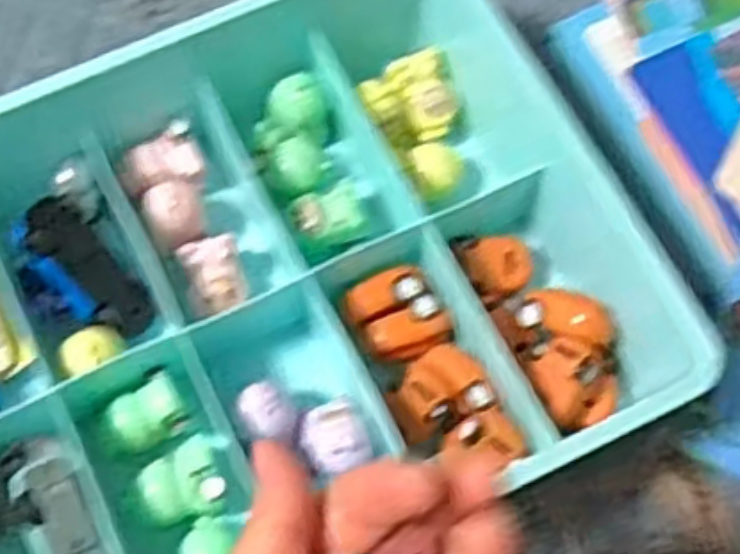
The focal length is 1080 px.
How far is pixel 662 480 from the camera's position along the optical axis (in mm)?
478

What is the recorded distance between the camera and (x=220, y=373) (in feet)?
1.547

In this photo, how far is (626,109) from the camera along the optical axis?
0.530 meters

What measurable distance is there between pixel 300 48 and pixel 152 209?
0.106m

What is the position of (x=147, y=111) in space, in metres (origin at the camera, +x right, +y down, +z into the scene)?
(-0.105, -0.078, 0.497)

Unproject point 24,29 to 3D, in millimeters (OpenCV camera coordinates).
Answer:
(-181, -129, 547)

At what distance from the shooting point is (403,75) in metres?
0.514

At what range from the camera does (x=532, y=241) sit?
51.3cm

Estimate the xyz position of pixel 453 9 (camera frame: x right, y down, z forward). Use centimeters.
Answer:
(3.7, -12.1, 49.2)

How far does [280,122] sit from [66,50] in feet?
0.418

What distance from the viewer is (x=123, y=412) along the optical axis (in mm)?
451

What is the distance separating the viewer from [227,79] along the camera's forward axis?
1.658ft

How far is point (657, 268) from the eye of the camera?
0.431 metres

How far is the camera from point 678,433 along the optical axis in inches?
18.35
